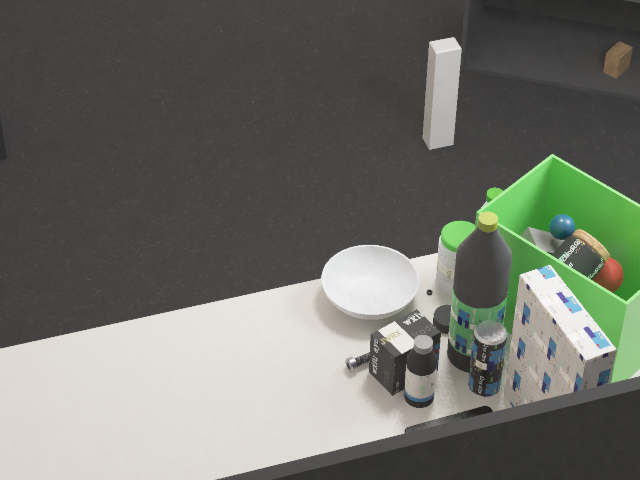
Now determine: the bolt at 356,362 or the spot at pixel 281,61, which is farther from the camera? the spot at pixel 281,61
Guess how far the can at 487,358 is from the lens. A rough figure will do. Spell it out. two hundred sixty centimetres
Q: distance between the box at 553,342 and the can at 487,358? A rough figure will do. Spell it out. eighteen centimetres
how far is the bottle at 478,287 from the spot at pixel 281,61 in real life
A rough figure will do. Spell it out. one hundred ninety-nine centimetres
